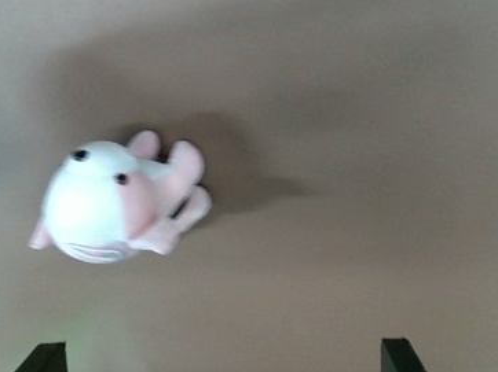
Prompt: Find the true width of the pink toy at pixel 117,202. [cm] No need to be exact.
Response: 11 cm.

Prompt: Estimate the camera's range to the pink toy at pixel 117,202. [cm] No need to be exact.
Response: 47 cm.

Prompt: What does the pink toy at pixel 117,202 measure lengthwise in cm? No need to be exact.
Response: 16 cm.

